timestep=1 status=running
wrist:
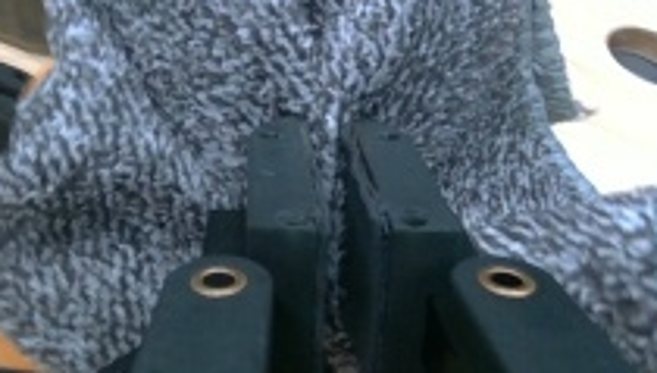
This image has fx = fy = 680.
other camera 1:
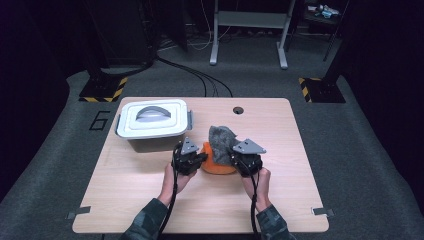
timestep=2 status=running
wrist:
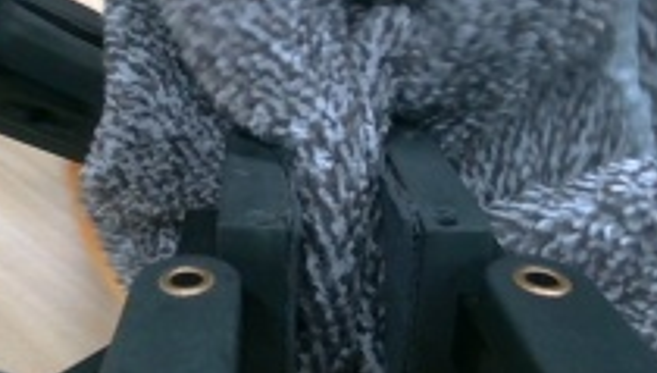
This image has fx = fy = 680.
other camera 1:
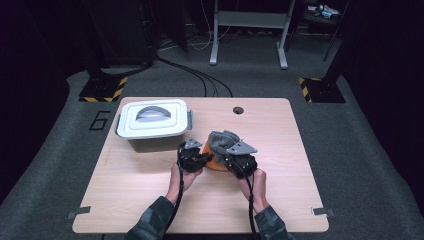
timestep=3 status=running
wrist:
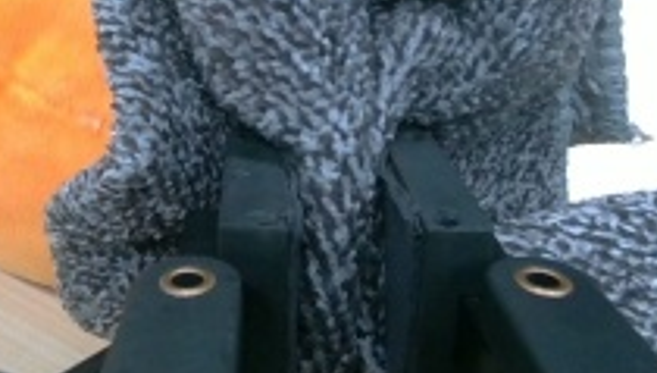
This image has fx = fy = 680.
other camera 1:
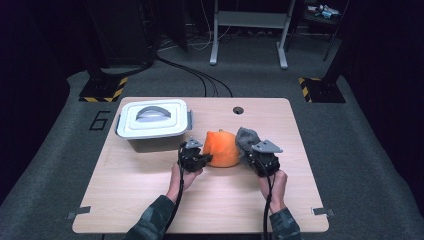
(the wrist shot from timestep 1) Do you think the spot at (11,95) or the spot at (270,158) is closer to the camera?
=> the spot at (270,158)
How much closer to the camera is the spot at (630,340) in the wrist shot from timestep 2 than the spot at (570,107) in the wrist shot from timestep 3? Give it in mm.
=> 45 millimetres
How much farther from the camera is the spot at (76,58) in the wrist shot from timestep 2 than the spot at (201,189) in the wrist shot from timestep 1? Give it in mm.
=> 29 millimetres
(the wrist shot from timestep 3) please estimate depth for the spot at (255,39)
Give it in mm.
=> 84 millimetres
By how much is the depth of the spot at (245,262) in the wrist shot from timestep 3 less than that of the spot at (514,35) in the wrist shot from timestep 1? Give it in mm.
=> 61 millimetres
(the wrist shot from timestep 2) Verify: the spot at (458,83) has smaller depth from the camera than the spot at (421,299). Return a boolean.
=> false
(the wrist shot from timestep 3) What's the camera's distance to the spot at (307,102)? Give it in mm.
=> 86 millimetres
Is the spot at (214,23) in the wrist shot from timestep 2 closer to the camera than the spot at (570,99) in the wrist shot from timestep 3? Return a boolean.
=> true
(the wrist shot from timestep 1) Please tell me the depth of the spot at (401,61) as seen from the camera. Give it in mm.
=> 115 millimetres
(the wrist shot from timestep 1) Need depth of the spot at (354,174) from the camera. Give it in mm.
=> 93 millimetres
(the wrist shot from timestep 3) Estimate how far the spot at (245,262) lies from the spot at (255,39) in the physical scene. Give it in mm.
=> 29 millimetres
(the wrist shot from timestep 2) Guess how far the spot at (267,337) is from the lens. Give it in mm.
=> 77 millimetres
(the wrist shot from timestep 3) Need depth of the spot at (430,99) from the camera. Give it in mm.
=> 95 millimetres
